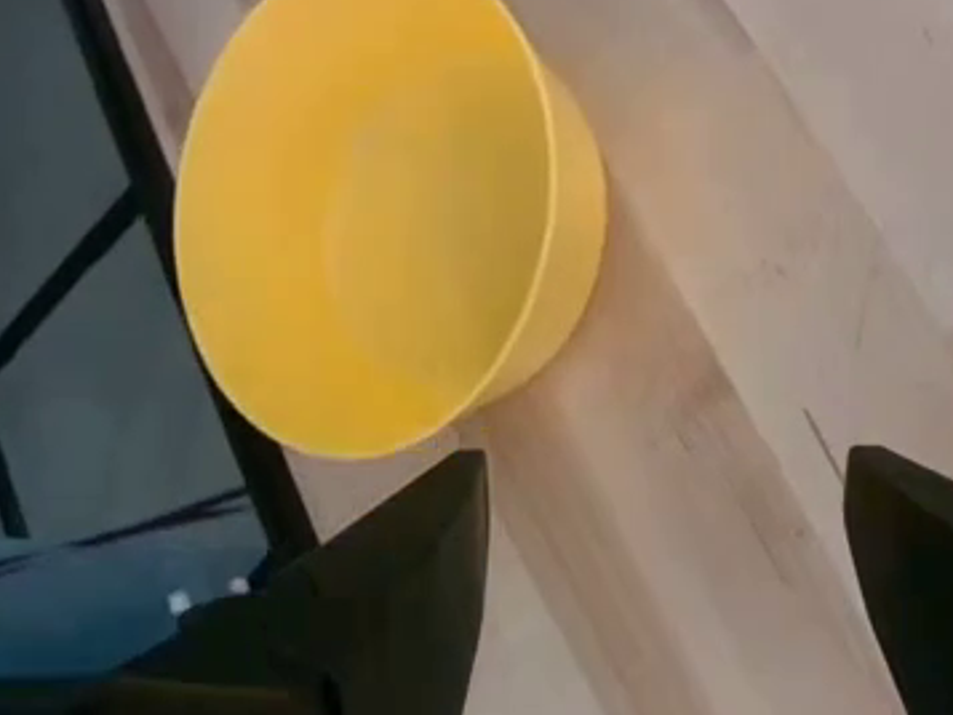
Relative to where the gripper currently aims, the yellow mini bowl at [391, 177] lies 7.3 centimetres left and 1.6 centimetres up.
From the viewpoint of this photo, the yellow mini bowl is 25.1 centimetres away.
